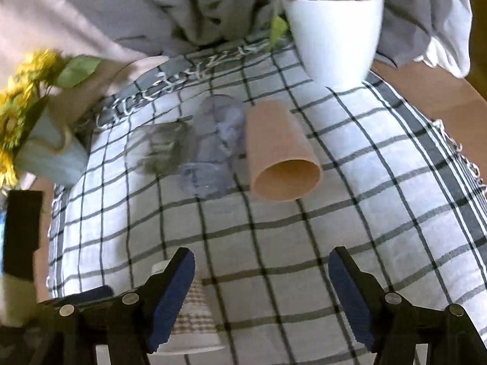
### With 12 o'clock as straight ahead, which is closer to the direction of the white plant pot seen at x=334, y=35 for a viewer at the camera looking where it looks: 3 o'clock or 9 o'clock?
3 o'clock

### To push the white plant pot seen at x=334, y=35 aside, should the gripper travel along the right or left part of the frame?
right

